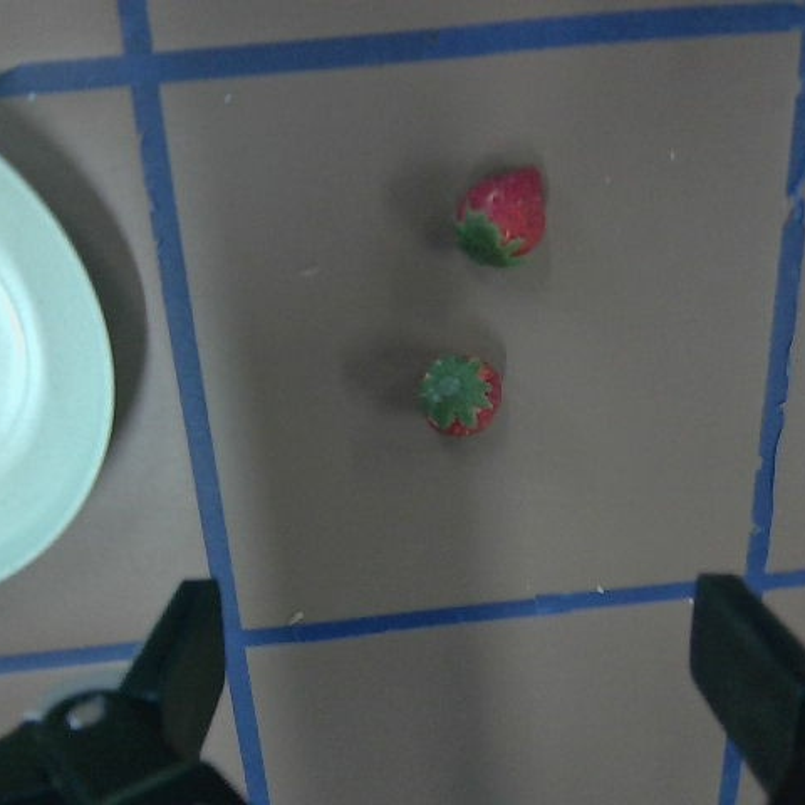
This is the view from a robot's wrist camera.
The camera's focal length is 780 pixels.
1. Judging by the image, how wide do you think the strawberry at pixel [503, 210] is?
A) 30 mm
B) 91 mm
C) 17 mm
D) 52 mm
A
